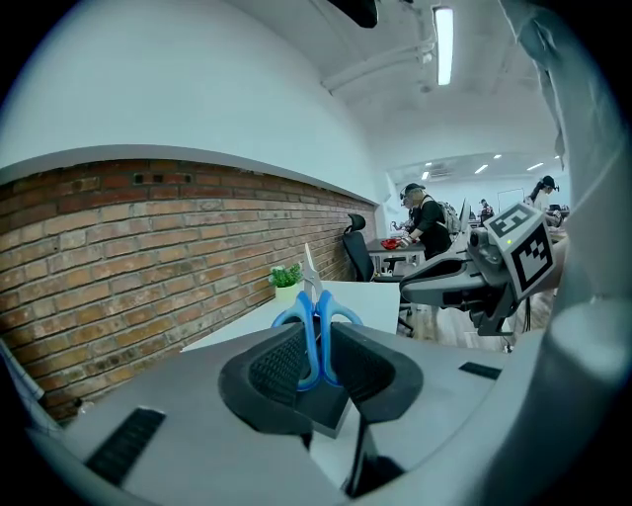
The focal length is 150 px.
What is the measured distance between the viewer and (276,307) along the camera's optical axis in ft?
2.273

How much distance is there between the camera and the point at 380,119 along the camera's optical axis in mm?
2460

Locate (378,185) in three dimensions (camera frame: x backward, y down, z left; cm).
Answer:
(-290.5, -142.4, -136.0)

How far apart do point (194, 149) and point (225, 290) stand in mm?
590

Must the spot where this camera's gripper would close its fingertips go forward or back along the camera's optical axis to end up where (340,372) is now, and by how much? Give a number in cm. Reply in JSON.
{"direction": "back", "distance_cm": 1.9}

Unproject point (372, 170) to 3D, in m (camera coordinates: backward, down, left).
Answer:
(-2.645, -1.616, -1.142)

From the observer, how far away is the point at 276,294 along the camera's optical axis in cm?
74.4

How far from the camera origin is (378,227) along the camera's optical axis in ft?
10.153

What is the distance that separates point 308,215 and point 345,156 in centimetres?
95.9

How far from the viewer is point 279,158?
0.725 m

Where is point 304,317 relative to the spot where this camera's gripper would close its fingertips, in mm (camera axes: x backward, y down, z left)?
(-3, 0, 17)

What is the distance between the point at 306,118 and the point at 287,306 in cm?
136.4

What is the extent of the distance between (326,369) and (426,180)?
255.87 inches

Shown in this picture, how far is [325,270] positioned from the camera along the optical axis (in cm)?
130.5

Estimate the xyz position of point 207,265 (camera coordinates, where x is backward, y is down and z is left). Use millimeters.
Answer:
(-549, 60, 457)

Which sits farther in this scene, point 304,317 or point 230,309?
point 230,309

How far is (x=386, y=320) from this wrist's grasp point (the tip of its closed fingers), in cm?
46.7

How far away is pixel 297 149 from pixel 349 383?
3.569 feet

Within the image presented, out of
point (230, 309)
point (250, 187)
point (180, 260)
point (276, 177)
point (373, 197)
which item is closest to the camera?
point (180, 260)

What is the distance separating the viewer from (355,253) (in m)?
1.436

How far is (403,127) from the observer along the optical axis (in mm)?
2325

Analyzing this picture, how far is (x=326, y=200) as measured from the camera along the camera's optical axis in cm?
139.1

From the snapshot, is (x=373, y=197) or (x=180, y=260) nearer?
(x=180, y=260)

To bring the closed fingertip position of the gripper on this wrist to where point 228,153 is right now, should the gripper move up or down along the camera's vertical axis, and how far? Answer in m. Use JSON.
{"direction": "up", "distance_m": 0.453}

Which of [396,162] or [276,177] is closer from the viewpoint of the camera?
[276,177]

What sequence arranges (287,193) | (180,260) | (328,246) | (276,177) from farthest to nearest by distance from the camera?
(328,246) > (287,193) > (276,177) > (180,260)

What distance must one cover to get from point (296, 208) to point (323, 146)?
634 millimetres
